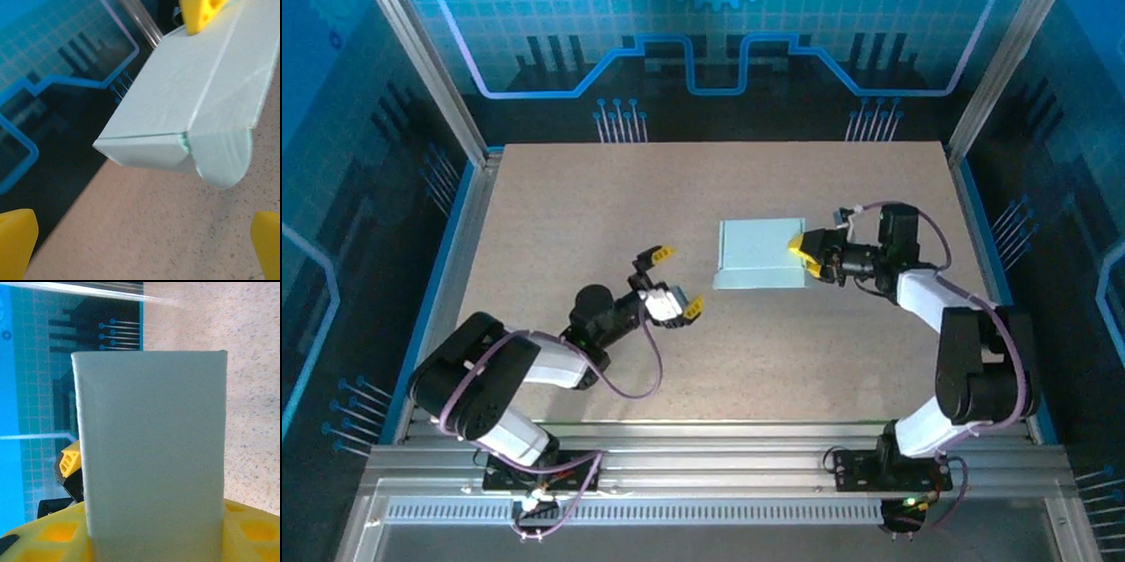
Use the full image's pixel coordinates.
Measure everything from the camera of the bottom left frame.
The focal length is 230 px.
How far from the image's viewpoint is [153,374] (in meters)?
0.061

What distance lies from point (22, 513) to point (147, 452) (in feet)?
2.950

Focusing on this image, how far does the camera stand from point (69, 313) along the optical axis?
78.1 cm

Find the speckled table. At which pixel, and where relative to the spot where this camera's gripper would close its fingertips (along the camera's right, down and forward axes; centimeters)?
(271,369), offset (12.7, -8.9, 13.3)

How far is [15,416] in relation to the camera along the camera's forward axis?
30.41 inches

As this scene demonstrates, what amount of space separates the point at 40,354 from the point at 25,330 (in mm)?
85

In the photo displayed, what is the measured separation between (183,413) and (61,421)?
2.615ft

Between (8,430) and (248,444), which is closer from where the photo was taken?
(248,444)

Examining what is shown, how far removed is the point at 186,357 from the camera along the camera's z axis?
0.060 m

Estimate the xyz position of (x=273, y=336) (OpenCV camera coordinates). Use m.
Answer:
(0.135, -0.086, 0.222)

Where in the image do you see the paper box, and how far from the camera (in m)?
[151,457], 0.064 m

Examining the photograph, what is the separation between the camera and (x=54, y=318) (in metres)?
0.773

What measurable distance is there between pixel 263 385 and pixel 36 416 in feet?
2.400

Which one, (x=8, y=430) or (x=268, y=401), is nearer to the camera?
(x=268, y=401)

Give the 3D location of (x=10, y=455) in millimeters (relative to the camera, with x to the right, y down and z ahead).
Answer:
(-426, 109, 779)

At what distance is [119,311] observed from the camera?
0.818 m

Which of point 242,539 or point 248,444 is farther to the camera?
point 248,444

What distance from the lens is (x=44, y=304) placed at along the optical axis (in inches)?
29.99

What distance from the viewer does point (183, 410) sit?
0.063 m
